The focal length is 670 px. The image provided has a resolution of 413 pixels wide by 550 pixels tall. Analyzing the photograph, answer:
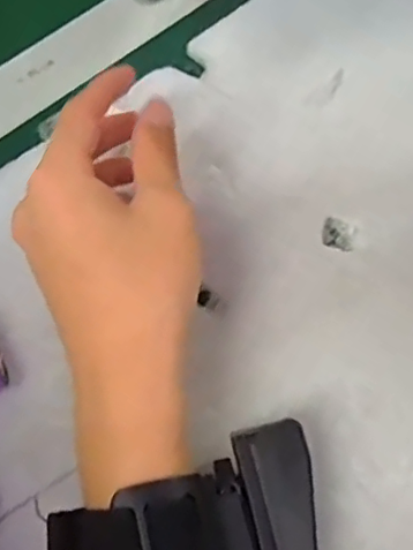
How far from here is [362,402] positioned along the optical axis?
29.6 centimetres

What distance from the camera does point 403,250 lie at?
328mm

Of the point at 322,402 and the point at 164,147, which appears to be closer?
the point at 164,147

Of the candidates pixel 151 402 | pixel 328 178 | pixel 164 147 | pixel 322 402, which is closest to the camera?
pixel 151 402

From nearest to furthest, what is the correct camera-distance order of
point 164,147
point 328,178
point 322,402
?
point 164,147
point 322,402
point 328,178

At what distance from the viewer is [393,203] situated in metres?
0.336

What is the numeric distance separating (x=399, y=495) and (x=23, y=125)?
0.260m

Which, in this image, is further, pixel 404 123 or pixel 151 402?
pixel 404 123

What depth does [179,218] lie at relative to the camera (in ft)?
0.838

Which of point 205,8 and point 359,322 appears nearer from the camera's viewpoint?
point 359,322

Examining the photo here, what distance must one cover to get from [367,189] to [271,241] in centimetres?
5.8

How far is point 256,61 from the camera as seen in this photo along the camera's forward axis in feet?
1.185

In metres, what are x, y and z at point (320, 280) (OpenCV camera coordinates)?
(0.053, 0.002, 0.317)

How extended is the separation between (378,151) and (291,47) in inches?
3.03

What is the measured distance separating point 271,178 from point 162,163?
0.088 meters

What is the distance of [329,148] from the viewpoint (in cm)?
34.2

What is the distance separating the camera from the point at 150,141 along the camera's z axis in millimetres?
271

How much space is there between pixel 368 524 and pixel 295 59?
0.766ft

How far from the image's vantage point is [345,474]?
0.950ft

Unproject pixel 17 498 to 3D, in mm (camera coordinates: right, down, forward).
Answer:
(-79, 92, 280)

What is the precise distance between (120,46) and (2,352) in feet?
0.602

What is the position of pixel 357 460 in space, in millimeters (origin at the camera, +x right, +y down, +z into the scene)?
(62, 76, 290)

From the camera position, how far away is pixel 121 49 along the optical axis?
1.204 feet
